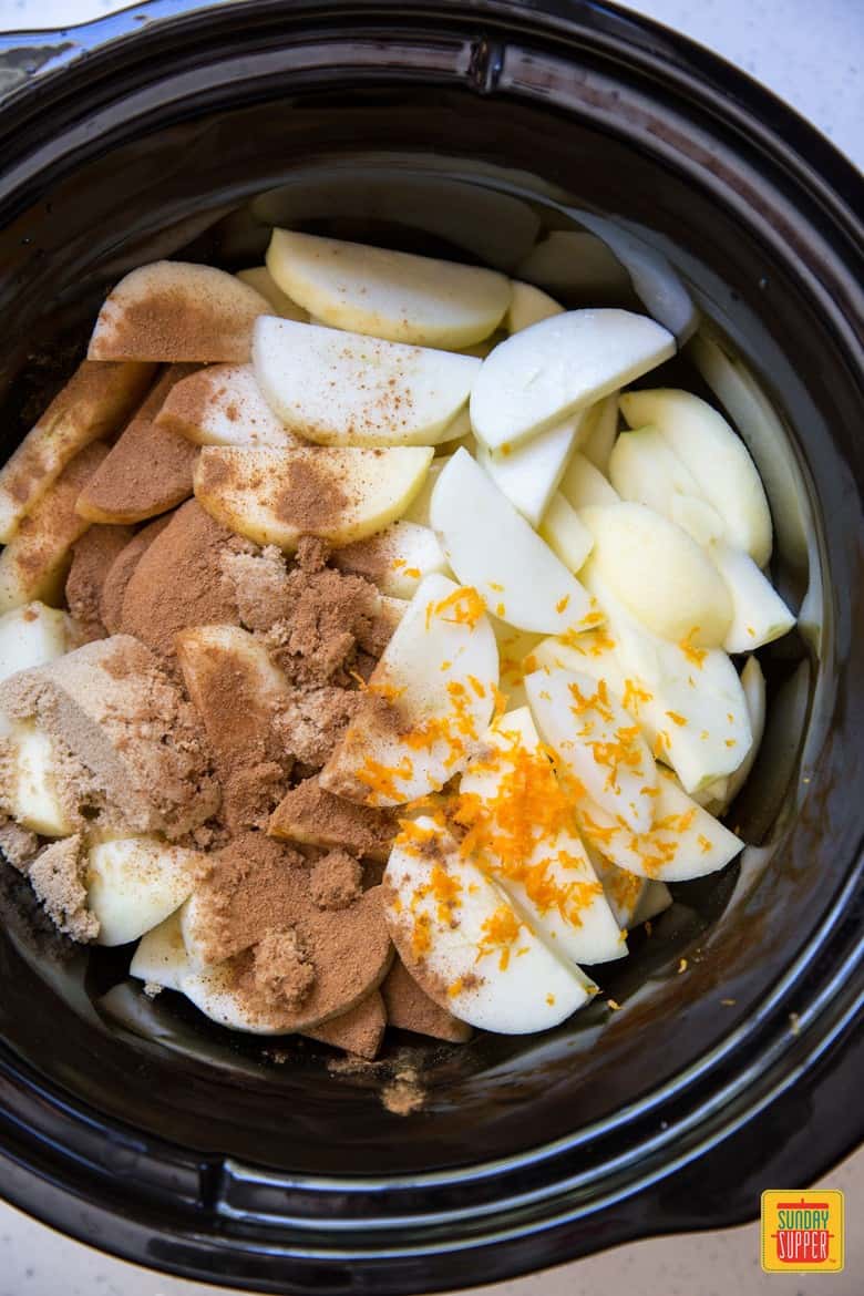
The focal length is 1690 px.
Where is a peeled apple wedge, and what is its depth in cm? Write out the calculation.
Pixel: (547, 849)
Opposite edges: (487, 732), (588, 960)
Size in the image = sqrt((588 - 487)^2 + (960 - 732)^2) = 249 px
True size: about 6.8 cm
Depth = focal length * true size / size in the image = 1690 * 6.8 / 249 = 46.2 cm
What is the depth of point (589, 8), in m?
0.416
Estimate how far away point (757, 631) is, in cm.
46.9
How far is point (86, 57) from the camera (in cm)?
42.0
